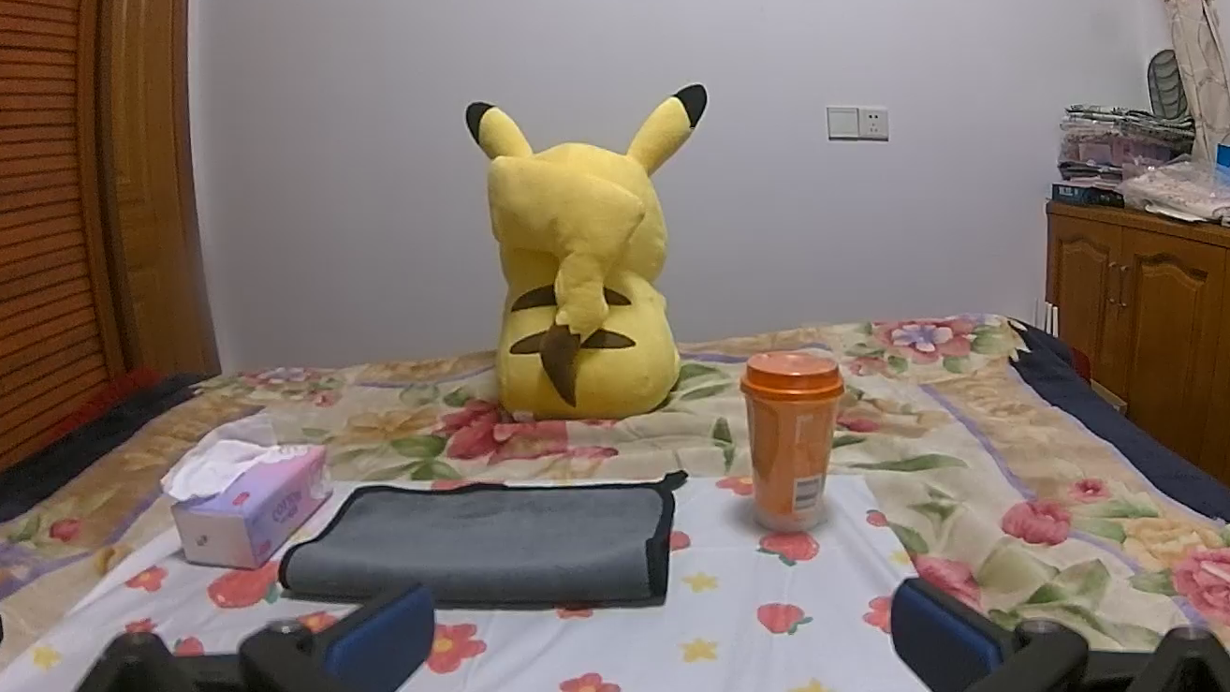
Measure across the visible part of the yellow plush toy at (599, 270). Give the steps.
Actual size ≈ 34.4 cm
Edges: (589, 145), (611, 418)
Apparent size = sqrt((611 - 589)^2 + (418 - 145)^2) = 274 px
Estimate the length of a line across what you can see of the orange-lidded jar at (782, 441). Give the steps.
Actual size ≈ 6.2 cm
Edges: (750, 441), (831, 441)
Apparent size = 831 - 750 = 81 px
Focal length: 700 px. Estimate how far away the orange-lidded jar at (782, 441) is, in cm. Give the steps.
Depth = focal length * actual size / apparent size = 700 * 6.2 / 81 = 53.6 cm
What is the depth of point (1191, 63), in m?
1.17
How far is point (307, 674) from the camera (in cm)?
7.1
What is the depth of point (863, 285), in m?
1.79
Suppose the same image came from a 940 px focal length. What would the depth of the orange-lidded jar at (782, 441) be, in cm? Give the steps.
Depth = focal length * actual size / apparent size = 940 * 6.2 / 81 = 72.0 cm
